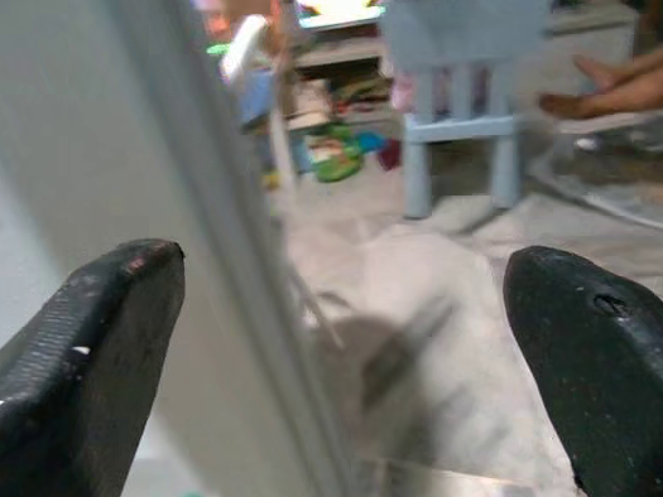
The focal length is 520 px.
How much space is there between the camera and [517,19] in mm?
1053

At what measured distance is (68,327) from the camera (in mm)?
63

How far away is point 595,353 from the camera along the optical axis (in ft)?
0.24

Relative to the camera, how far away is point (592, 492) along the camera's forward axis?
7.8 centimetres

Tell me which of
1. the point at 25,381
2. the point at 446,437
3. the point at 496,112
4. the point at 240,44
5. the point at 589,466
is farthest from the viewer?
the point at 496,112

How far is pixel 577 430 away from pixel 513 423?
0.94 metres

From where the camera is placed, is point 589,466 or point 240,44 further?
point 240,44

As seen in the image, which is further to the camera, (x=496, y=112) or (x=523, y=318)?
(x=496, y=112)

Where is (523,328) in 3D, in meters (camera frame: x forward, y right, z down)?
(0.100, 0.037, 0.016)

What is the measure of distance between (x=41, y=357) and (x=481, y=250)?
4.252 feet

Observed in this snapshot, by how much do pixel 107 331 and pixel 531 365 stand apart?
2.99 inches

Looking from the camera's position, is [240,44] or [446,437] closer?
[240,44]

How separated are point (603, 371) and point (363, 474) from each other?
35.66 inches

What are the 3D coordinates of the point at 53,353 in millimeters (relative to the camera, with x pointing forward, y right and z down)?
(60, -33, 13)

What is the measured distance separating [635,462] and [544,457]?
92.9 centimetres

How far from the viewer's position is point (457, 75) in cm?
117.3

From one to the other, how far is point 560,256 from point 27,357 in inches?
3.37

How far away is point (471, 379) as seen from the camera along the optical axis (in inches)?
39.54

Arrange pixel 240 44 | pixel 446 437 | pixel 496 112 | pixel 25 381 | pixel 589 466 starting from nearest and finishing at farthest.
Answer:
pixel 25 381
pixel 589 466
pixel 240 44
pixel 446 437
pixel 496 112

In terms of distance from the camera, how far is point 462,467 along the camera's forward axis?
882 mm

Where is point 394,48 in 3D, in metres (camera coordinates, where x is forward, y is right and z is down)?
(1.124, 0.140, -0.444)

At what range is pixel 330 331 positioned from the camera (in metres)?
1.08

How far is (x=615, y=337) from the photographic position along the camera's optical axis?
2.72 inches
